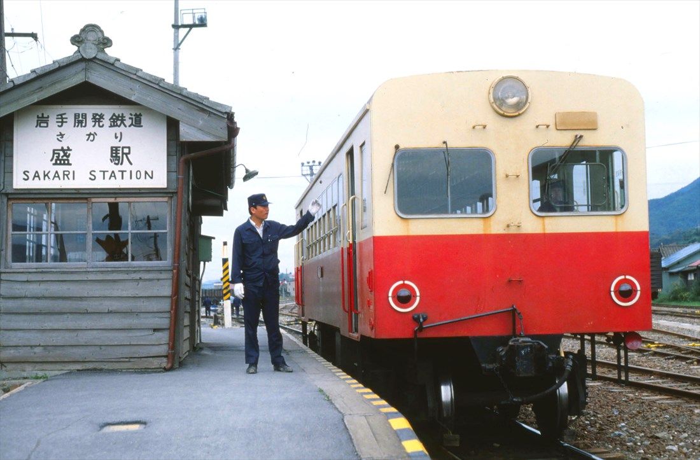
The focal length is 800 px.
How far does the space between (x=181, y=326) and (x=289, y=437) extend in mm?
4234

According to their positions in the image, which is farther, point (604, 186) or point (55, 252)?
point (55, 252)

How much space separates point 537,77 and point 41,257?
5.95 metres

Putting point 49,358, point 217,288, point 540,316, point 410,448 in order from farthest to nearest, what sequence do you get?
point 217,288 → point 49,358 → point 540,316 → point 410,448

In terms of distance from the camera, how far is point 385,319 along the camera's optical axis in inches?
265

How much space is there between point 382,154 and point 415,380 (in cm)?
204

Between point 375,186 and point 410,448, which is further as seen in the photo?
point 375,186

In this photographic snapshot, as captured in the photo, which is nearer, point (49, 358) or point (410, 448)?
point (410, 448)

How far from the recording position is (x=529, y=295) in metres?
6.86

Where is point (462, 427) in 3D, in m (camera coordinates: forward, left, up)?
(8.77, -1.23, -2.16)

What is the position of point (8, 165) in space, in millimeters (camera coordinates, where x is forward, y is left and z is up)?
(9250, 3936, 748)

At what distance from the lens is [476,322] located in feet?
22.4

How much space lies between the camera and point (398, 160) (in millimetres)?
6977

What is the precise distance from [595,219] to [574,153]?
0.61 metres

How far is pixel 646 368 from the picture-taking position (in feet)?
42.1

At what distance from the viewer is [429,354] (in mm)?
7164

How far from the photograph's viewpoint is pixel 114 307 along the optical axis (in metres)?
9.17

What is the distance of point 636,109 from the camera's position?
7.14 metres

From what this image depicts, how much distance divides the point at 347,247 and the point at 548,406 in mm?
2550

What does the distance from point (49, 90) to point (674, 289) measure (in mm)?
40748

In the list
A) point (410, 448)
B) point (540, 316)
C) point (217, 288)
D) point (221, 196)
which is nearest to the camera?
point (410, 448)

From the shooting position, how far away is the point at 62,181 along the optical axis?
927 cm

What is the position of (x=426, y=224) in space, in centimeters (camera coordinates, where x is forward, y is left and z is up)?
(690, -66, 4)
